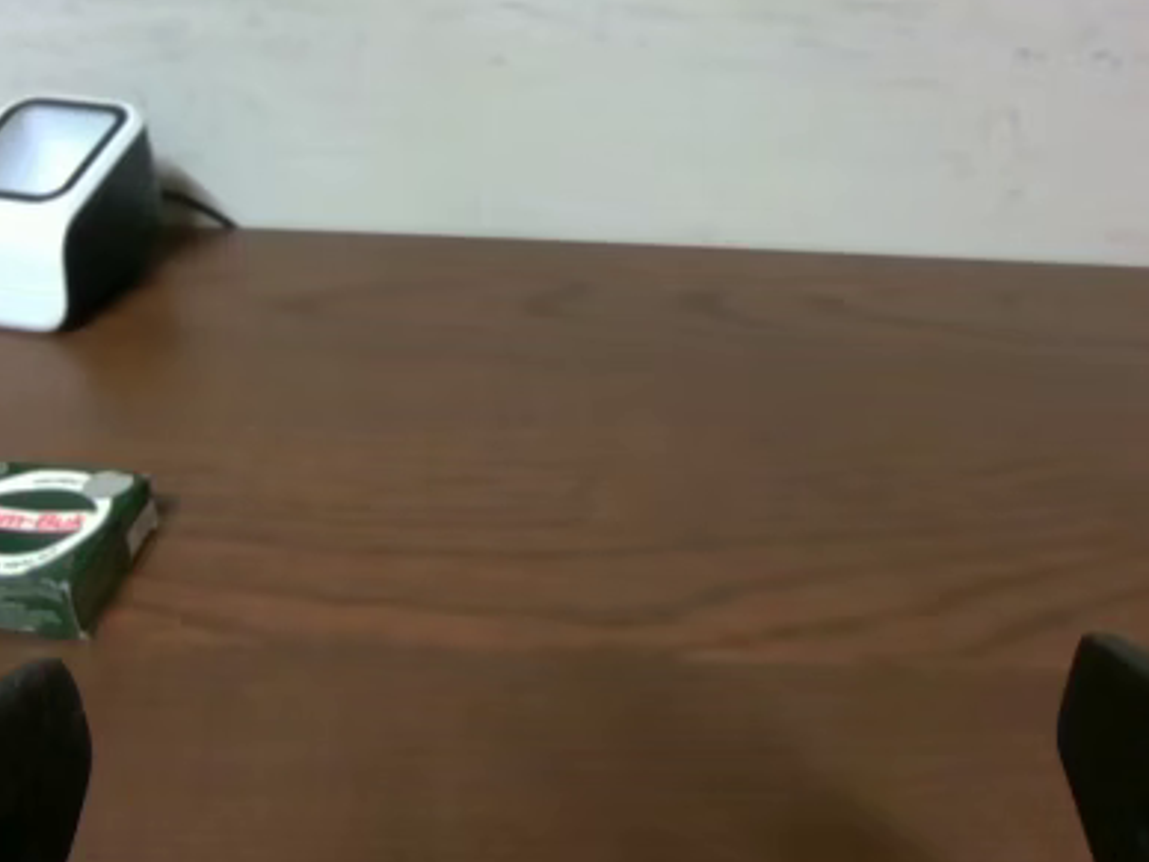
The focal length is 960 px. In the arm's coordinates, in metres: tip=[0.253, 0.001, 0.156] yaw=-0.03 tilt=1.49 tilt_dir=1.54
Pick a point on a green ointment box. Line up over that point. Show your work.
Green ointment box: pixel (16, 567)
Where the gripper would land: below the picture
Error right in the picture ≈ -0.172 m
Error up in the picture ≈ 0.175 m
Picture right, in the arm's axes = (cos(yaw), sin(yaw)) = (cos(-0.03), sin(-0.03)) = (1.000, -0.030)
Picture up, in the arm's axes = (-sin(yaw), cos(yaw)) = (0.030, 1.000)
Move = error right × picture right + error up × picture up = -0.172 × (1.000, -0.030) + 0.175 × (0.030, 1.000) = (-0.167, 0.180) m
Goal = tip + move = (0.253, 0.001) + (-0.167, 0.180) = (0.086, 0.181) m
Length of the move = √((-0.167)² + 0.180²) = 0.246 m
Lined up before the move (within 0.02 m)? 0.246 ≥ 0.02, so no
